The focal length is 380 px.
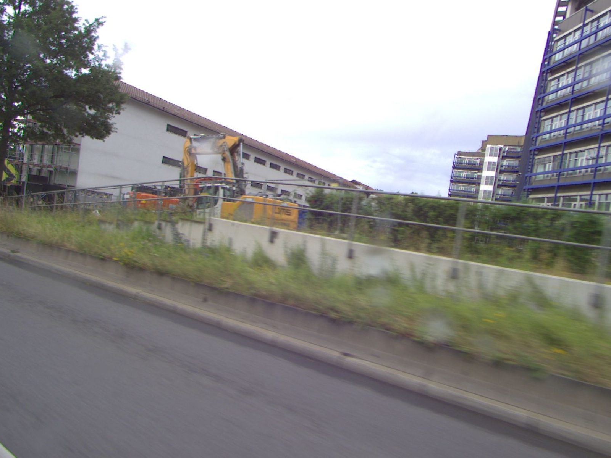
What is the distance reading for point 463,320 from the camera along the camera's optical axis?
492 cm

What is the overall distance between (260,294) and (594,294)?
5.02 m

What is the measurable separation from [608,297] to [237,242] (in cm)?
717

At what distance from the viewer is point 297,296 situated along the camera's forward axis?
19.7ft

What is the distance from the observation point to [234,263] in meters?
7.51

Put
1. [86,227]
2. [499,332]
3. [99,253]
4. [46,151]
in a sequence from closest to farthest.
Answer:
[499,332] → [99,253] → [86,227] → [46,151]

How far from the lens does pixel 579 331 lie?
182 inches

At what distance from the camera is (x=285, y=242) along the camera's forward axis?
8361 millimetres

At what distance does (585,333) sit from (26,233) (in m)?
13.2

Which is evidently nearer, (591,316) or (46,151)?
(591,316)

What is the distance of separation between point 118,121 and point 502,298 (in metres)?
37.6

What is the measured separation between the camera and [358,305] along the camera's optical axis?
5.66 m

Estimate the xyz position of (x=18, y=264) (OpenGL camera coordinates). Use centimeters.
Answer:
(-694, -83, -931)

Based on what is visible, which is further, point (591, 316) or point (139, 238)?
point (139, 238)

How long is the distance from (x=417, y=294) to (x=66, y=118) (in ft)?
52.7

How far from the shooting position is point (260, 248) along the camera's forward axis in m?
8.67

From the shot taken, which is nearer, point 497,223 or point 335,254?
point 335,254

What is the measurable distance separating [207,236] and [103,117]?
9067mm

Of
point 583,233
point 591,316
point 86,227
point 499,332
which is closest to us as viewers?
point 499,332

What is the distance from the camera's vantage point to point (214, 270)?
24.2ft

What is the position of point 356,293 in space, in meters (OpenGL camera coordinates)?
(0.87, -1.05, -6.32)

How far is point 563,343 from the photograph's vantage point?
451 cm

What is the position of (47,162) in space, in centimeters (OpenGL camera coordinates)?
(-2410, 599, -3618)
